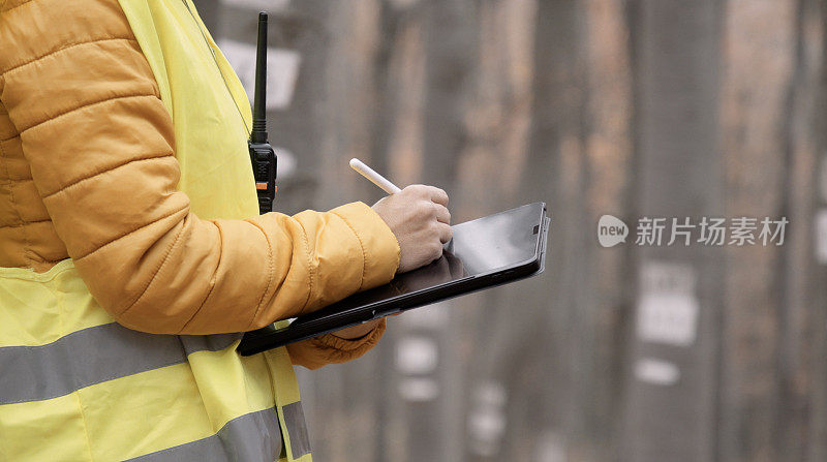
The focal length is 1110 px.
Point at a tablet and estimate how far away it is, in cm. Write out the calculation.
Pixel: (433, 280)
Endpoints: (244, 355), (548, 224)
Span in pixels = √((548 − 244)² + (355 − 224)²) = 331 px
Actual span ≈ 29.2 cm
Depth = focal length × actual span / span in pixels = 1110 × 29.2 / 331 = 97.9 cm
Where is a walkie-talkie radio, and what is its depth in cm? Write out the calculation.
Pixel: (259, 127)
Endpoints: (259, 13), (264, 212)
Span in pixels = √((264 − 259)² + (212 − 13)²) = 199 px
Actual span ≈ 19.6 cm
Depth = focal length × actual span / span in pixels = 1110 × 19.6 / 199 = 109.3 cm
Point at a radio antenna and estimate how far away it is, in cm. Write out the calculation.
Pixel: (261, 85)
Endpoints: (258, 142), (263, 11)
Span in pixels = √((263 − 258)² + (142 − 11)²) = 131 px
Actual span ≈ 13.0 cm
Depth = focal length × actual span / span in pixels = 1110 × 13.0 / 131 = 110.2 cm
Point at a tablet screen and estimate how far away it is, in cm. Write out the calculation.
Pixel: (461, 257)
Endpoints: (298, 319), (544, 216)
Span in pixels = √((544 − 298)² + (319 − 216)²) = 267 px
Actual span ≈ 25.3 cm
Depth = focal length × actual span / span in pixels = 1110 × 25.3 / 267 = 105.2 cm
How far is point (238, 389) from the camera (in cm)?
94.7
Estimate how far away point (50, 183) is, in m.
0.87
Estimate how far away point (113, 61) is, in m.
0.87
